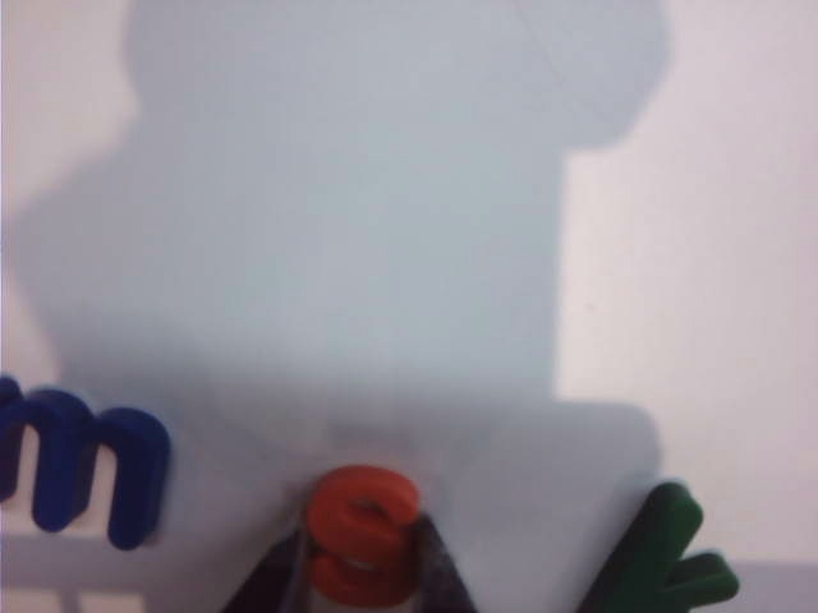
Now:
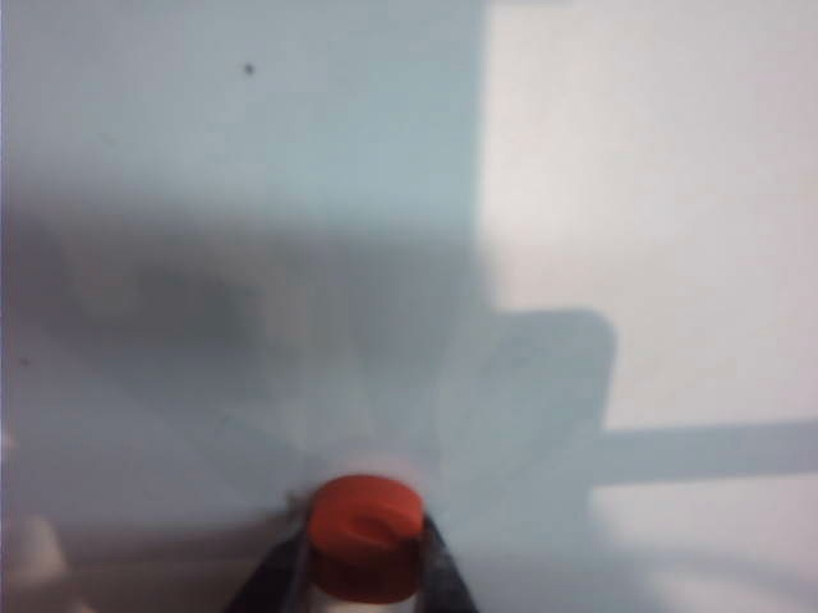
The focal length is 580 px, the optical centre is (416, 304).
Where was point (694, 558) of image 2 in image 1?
out of view
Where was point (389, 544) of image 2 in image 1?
moved
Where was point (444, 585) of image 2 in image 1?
on the gripper
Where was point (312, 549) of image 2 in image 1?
on the gripper
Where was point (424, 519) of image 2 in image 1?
on the gripper
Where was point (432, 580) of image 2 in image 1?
on the gripper
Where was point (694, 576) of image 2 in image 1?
out of view
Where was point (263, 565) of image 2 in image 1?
on the gripper
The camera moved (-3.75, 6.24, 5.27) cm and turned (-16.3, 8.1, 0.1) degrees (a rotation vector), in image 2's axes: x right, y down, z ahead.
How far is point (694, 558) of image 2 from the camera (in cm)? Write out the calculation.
In image 1: out of view, so can't triangulate
Depth by eye ≈ 11.1 cm
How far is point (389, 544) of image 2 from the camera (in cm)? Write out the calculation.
In image 1: it moved, so can't triangulate
Depth by eye ≈ 9.6 cm
